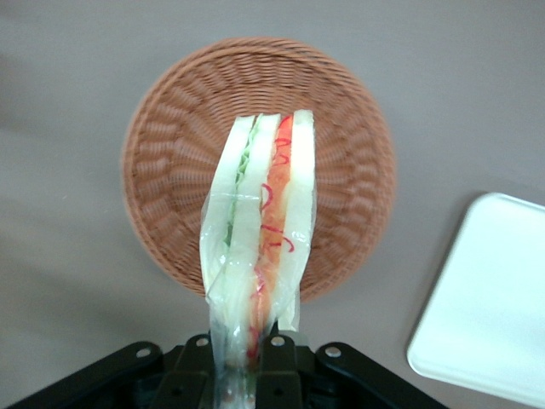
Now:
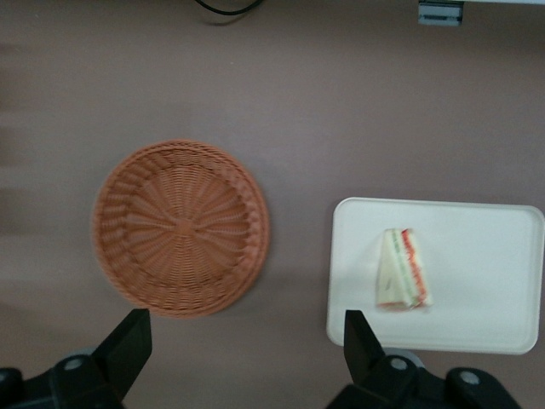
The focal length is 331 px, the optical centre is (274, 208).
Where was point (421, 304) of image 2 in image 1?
out of view
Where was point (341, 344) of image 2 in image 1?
[415, 371]
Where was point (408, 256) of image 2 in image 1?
out of view
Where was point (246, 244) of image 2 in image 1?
[339, 223]
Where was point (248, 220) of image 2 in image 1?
[351, 190]
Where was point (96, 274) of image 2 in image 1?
[115, 213]
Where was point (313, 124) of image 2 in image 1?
[483, 72]
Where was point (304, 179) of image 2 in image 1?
[441, 151]
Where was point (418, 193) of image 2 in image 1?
out of view
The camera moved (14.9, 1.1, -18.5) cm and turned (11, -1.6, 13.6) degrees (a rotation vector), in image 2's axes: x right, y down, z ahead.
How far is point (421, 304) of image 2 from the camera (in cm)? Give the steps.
Match in image 1: out of view, so can't triangulate
Estimated depth ≈ 50.4 cm
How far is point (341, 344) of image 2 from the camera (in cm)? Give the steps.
Match in image 1: (415, 371)
Lens distortion: small
With the camera's turn undone = (415, 371) rotated by (-11, 1.6, -13.6) degrees = (490, 416)
Shift in x = 490 - 341 = 149 px
Pixels from centre = 490 - 274 = 216 px
Depth = (focal length × move right - pixels from centre × move ahead) / shift = (331 × 14.9 - 216 × (-18.5)) / 149 = (4931.9 - (-3996)) / 149 = 8927.9 / 149 = 59.9 cm
